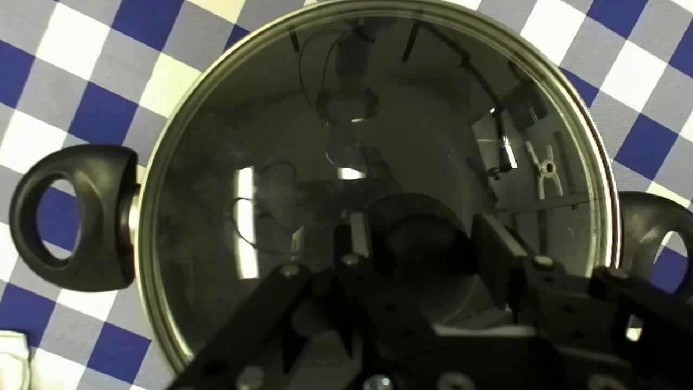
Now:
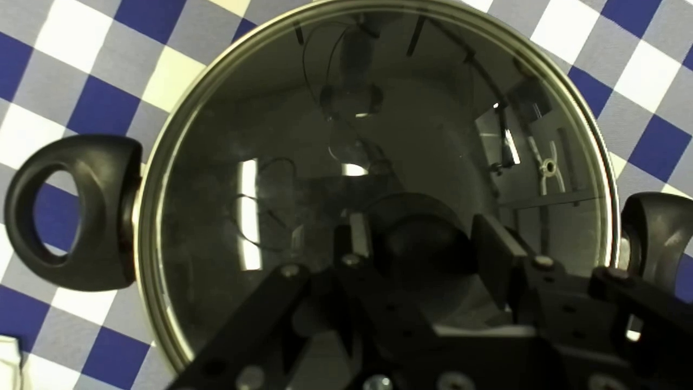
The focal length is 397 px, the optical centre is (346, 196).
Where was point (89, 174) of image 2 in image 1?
[87, 183]
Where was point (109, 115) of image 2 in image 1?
[108, 120]
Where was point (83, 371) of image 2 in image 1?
[88, 365]
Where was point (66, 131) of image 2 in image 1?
[67, 136]
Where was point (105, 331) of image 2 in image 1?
[108, 326]
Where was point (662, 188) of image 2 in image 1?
[649, 186]
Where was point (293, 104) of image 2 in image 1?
[279, 112]
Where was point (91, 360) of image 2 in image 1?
[96, 354]
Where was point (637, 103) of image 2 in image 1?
[623, 103]
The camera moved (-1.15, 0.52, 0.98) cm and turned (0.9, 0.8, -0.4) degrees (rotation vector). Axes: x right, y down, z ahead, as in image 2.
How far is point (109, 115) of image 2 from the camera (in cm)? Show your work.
Match in image 1: (108, 120)
Lens distortion: small
Without the rotation = (108, 120) rotated by (-0.9, -0.8, 0.4) degrees = (102, 124)
Disparity in y = 124 - 115 = 9 px, too small to triangulate
Estimated depth: about 29.5 cm
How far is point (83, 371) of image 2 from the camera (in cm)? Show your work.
Match in image 1: (88, 365)
Lens distortion: small
Without the rotation = (88, 365) rotated by (-0.9, -0.8, 0.4) degrees = (77, 372)
Disparity in x = 77 - 83 = -6 px, too small to triangulate
Estimated depth: about 31.8 cm
